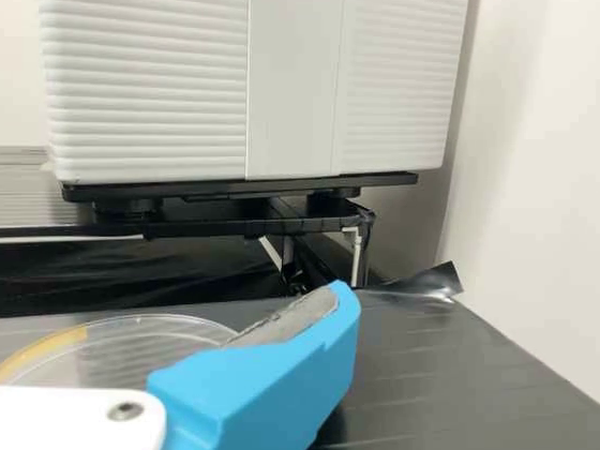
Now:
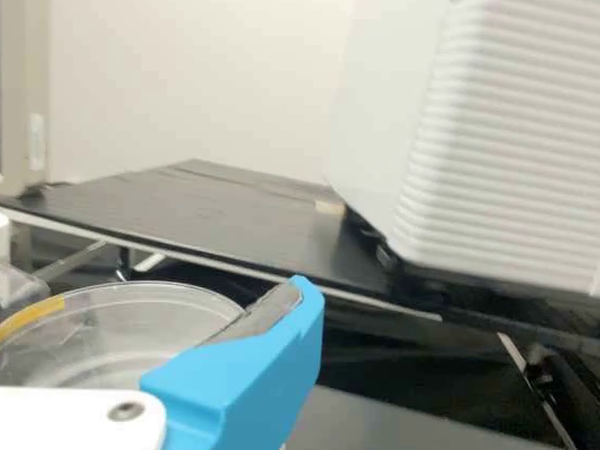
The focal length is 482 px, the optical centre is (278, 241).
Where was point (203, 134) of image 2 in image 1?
out of view
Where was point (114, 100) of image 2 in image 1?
out of view
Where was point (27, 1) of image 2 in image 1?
out of view
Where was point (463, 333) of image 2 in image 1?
[234, 256]
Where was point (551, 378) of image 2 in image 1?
[301, 271]
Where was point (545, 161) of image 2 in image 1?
[162, 58]
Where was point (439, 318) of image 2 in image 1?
[141, 236]
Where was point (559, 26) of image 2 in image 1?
out of view
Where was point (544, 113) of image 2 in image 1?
[143, 9]
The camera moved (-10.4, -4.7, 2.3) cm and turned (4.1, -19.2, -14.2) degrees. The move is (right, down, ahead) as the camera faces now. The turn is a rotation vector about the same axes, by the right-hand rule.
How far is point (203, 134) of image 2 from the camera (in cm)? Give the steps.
In image 1: out of view, so can't triangulate
Estimated depth ≈ 107.8 cm
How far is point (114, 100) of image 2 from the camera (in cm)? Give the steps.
In image 1: out of view, so can't triangulate
Estimated depth ≈ 109.7 cm
